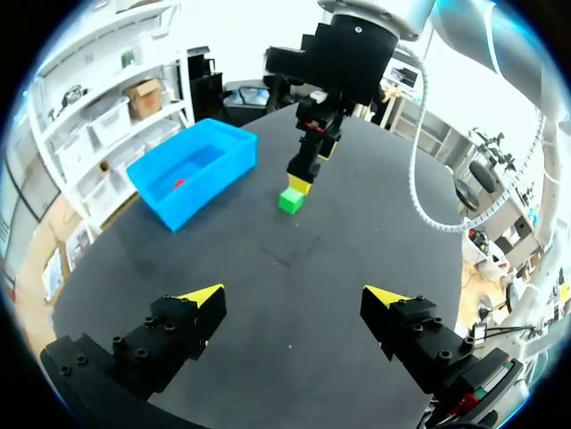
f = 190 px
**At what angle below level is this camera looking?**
52°

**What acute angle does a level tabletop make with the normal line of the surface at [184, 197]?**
4°

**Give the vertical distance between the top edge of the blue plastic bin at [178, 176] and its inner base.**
6.9 centimetres

